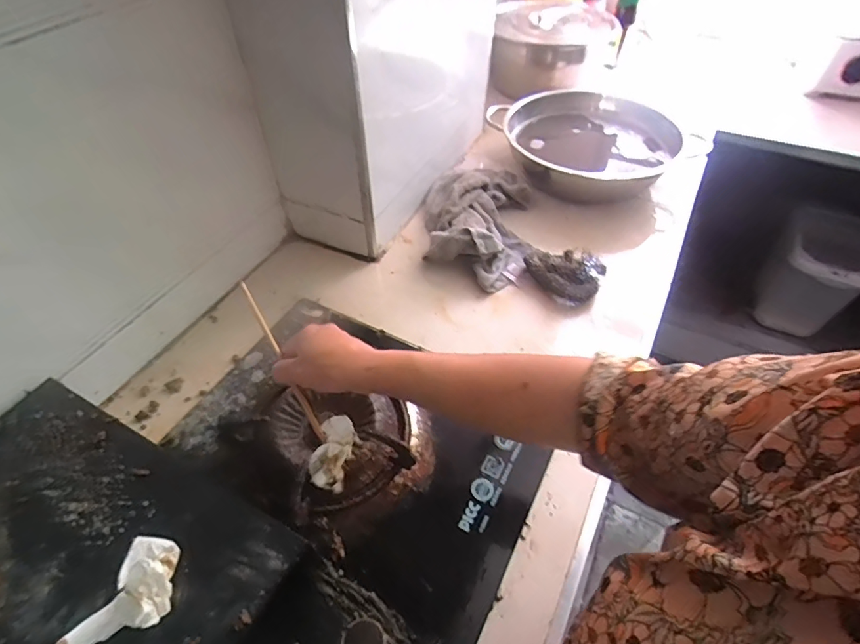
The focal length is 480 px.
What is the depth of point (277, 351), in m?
0.47
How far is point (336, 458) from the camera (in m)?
0.42
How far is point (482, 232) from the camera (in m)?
0.77
